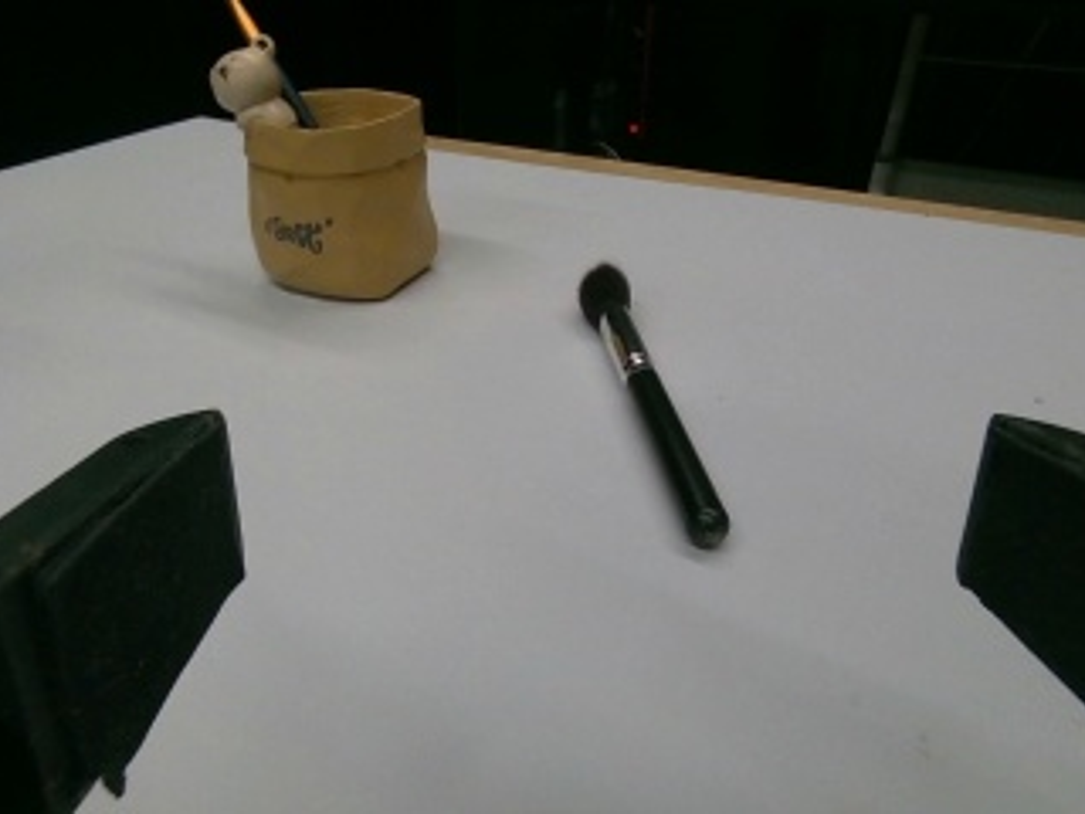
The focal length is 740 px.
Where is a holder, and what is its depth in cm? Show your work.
Location: (337, 195)
Opposite edges: (248, 200), (424, 190)
Apparent size = sqrt((424 - 248)**2 + (200 - 190)**2) = 176 px
Actual size ~ 7.7 cm
Distance from the camera = focal length * actual size / apparent size = 740 * 7.7 / 176 = 32.4 cm
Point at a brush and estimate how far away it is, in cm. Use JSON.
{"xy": [656, 412], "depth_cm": 22.8}
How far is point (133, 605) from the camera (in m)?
0.067
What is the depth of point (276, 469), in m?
0.230
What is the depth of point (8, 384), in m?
0.281
